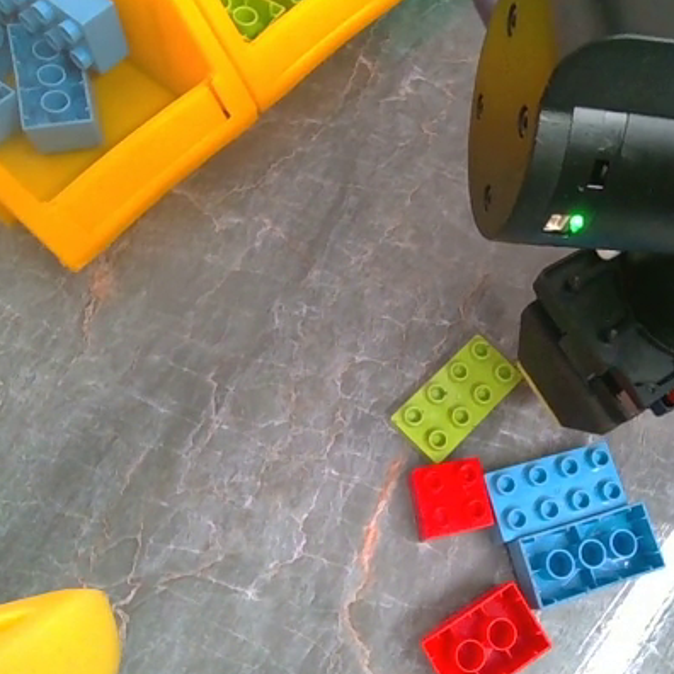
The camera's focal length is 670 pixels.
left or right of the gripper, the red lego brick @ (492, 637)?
Right.
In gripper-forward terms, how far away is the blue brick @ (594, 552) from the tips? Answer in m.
0.170 m.
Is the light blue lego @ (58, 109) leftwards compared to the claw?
Yes.
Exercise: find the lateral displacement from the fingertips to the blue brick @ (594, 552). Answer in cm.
Right by 6.8 cm.
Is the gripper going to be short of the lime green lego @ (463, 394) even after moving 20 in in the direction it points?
No.
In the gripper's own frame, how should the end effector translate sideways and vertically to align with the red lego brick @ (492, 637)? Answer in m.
Right by 0.020 m / down by 0.154 m.
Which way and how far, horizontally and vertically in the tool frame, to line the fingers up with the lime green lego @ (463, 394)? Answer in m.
Right by 0.008 m / down by 0.079 m.
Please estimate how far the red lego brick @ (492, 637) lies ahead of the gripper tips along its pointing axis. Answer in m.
0.139 m.
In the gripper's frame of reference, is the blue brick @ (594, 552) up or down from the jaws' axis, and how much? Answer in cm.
Down by 13.3 cm.
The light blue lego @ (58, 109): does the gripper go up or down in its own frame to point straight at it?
Up.
